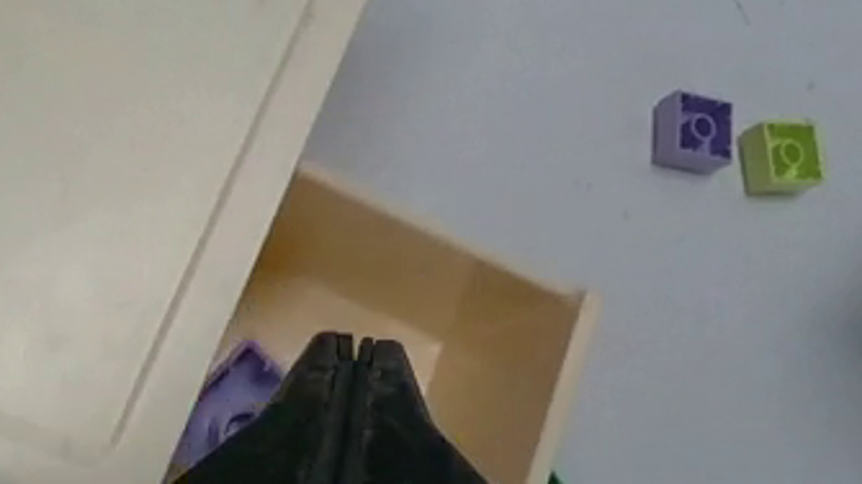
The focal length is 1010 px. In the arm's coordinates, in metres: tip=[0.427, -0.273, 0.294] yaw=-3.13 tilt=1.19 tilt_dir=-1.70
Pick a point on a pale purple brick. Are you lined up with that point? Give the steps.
Pale purple brick: at (690, 122)
Going straight down, the gripper lands at: (303, 391)
Offset right in the image ≈ 0.237 m
Offset up in the image ≈ 0.167 m
Image right, in the arm's axes = (cos(yaw), sin(yaw)) = (cos(-3.13), sin(-3.13)) = (-1.000, -0.012)
Image up, in the arm's axes = (-sin(yaw), cos(yaw)) = (0.012, -1.000)
Move = offset right · image right + offset up · image up = 0.237 · (-1.000, -0.012) + 0.167 · (0.012, -1.000) = (-0.235, -0.170) m
Goal = tip + move = (0.427, -0.273) + (-0.235, -0.170) = (0.192, -0.443) m
Distance to move = √((-0.235)² + (-0.170)²) = 0.290 m
Lined up (within 0.02 m)? 0.290 ≥ 0.02, so no
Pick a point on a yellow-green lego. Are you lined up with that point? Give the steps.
Yellow-green lego: at (783, 160)
Going straight down, the gripper lands at: (303, 391)
Offset right in the image ≈ 0.292 m
Offset up in the image ≈ 0.156 m
Image right, in the arm's axes = (cos(yaw), sin(yaw)) = (cos(-3.13), sin(-3.13)) = (-1.000, -0.012)
Image up, in the arm's axes = (-sin(yaw), cos(yaw)) = (0.012, -1.000)
Move = offset right · image right + offset up · image up = 0.292 · (-1.000, -0.012) + 0.156 · (0.012, -1.000) = (-0.290, -0.160) m
Goal = tip + move = (0.427, -0.273) + (-0.290, -0.160) = (0.137, -0.433) m
Distance to move = √((-0.290)² + (-0.160)²) = 0.331 m
Lined up (within 0.02 m)? 0.331 ≥ 0.02, so no
